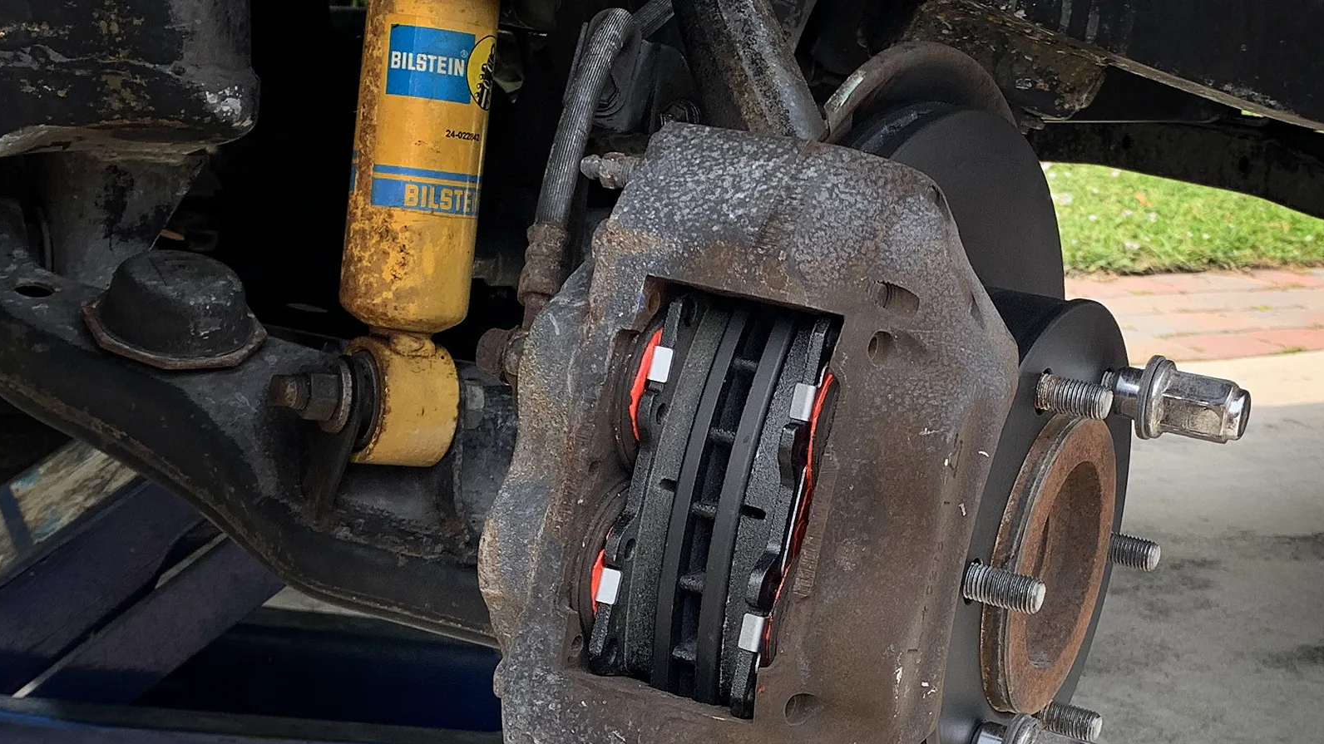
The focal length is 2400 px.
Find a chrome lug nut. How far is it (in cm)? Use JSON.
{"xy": [1179, 402], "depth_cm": 80.6}
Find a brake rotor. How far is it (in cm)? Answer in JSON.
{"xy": [1029, 278], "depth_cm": 89.1}
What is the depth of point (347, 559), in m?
0.952
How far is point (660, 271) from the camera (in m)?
0.723
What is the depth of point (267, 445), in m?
0.947
